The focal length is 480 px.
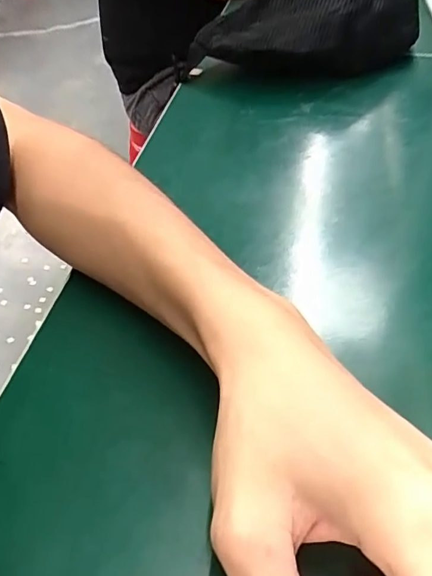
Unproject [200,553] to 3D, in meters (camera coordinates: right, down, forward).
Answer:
(-0.006, 0.105, 0.181)

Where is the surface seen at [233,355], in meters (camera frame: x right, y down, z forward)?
(0.007, 0.028, 0.190)

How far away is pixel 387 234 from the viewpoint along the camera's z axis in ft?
2.284

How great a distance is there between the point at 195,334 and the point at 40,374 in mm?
98

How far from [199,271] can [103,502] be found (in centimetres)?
11.1

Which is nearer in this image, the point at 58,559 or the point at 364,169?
the point at 58,559

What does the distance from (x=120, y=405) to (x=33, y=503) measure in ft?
0.189

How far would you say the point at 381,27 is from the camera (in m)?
0.502

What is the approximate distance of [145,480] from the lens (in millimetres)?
208

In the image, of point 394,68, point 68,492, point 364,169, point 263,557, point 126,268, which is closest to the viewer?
point 263,557

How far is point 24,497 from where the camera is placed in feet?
0.692

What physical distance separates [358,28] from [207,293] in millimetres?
408

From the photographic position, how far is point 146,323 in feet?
0.871

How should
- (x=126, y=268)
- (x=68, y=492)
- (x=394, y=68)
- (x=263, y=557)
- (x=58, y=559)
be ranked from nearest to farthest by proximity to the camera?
1. (x=263, y=557)
2. (x=58, y=559)
3. (x=68, y=492)
4. (x=126, y=268)
5. (x=394, y=68)

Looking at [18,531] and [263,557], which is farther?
[18,531]

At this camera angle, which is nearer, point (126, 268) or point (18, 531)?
point (18, 531)

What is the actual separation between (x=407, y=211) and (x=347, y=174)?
4.77 inches

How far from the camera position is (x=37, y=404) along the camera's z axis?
0.247 meters

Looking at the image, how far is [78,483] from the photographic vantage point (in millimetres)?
214

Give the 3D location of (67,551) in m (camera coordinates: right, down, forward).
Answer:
(-0.060, 0.108, 0.190)

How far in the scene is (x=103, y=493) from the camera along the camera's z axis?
8.19 inches

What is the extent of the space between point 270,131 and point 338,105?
0.088 meters

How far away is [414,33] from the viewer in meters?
0.537
